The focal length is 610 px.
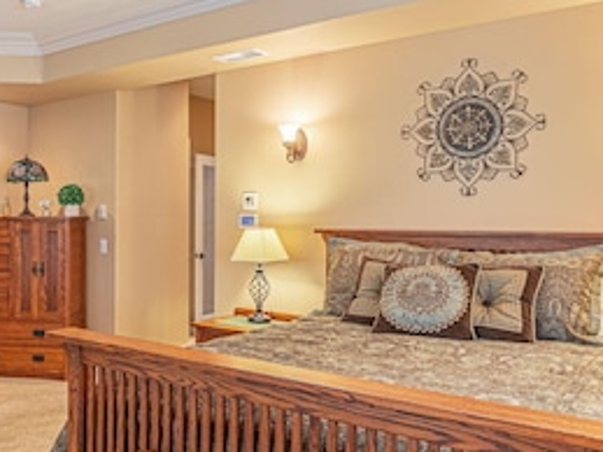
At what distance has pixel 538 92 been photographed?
3.73 metres

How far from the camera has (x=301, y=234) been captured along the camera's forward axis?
14.7ft

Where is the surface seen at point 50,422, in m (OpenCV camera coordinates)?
(-1.66, 1.29, 3.80)

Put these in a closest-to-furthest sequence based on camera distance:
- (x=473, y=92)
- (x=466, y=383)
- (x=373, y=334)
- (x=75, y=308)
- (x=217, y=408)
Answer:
(x=217, y=408) < (x=466, y=383) < (x=373, y=334) < (x=473, y=92) < (x=75, y=308)

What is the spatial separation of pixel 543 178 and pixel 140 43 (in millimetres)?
2673

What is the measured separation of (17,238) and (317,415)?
12.8 feet

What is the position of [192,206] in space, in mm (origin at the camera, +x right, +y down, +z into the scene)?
(-1188, -206, 6297)

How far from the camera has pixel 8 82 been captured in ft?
15.2

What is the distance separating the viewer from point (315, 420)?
178cm

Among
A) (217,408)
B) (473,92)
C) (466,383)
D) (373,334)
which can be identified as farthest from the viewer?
(473,92)

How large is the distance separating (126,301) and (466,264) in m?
3.01

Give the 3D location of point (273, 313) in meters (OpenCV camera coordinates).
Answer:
(-0.24, 0.62, 4.43)

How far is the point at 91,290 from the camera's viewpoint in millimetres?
5200

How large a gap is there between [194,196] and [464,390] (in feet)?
15.2

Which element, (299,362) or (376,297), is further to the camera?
(376,297)

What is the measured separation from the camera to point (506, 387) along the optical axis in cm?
229

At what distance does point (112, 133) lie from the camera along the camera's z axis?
5.09m

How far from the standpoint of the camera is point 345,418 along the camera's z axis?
1.70 meters

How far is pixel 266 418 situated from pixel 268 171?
293 centimetres

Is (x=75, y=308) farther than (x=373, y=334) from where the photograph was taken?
Yes

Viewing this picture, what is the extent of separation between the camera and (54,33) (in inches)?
175

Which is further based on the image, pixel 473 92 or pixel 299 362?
pixel 473 92

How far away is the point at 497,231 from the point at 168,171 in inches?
122
